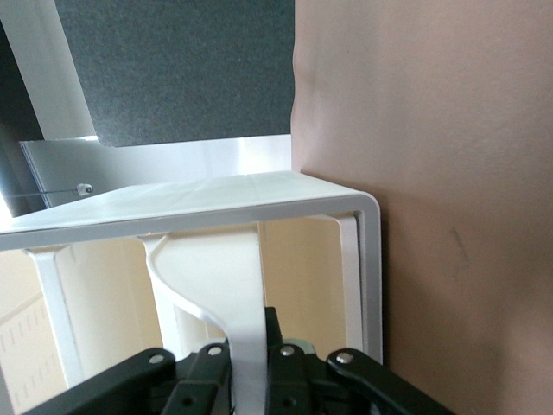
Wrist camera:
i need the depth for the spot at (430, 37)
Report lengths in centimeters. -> 16.2 cm
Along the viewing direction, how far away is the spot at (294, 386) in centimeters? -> 9.2 cm
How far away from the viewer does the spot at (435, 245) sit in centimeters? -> 17.5 cm
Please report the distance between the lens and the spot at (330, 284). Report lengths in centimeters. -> 25.8 cm
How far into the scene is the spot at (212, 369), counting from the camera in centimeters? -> 10.6 cm
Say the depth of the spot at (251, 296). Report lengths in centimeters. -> 14.4 cm
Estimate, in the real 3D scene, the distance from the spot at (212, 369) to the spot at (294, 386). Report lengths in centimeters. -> 2.9 cm
